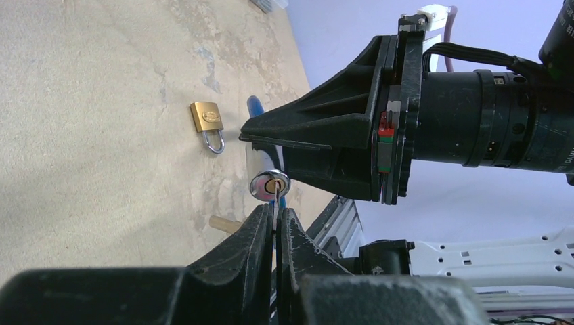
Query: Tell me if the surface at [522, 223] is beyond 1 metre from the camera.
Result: no
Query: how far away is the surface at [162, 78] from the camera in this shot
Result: The camera is separated from the surface at [162, 78] by 28.3 centimetres.
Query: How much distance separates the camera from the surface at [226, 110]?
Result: The camera is separated from the surface at [226, 110] by 36.6 centimetres.
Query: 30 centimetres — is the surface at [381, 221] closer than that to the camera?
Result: no
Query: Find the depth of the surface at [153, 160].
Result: From the viewpoint of this photo, the surface at [153, 160] is 25.3 centimetres away.
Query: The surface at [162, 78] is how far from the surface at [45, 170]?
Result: Straight-line distance, the surface at [45, 170] to the surface at [162, 78]: 13.9 centimetres.
